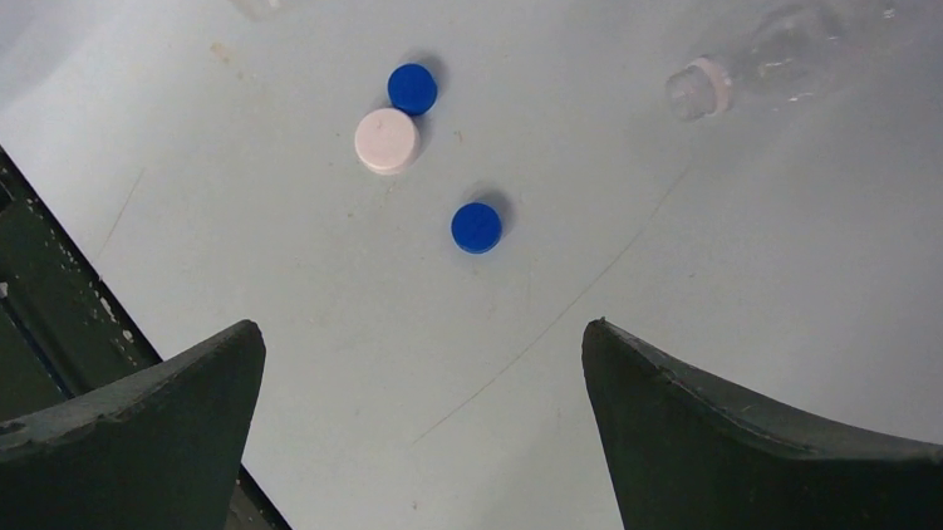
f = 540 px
Where would the bottle located at column 855, row 10 land, bottom or top, once the image is given a quarter-turn clockwise?
Answer:
bottom
To narrow the gap between the bottle located at column 855, row 10 and the blue cap located at column 412, row 83 by nudging only the blue cap located at column 412, row 83, which side of the blue cap located at column 412, row 83 do you touch, left or right, in the camera's view?
Answer:
left
If a printer prints this photo starting from its top edge, which of the white cap located at column 386, row 133 or the bottle located at column 855, row 10 gets printed first?
Answer:
the bottle
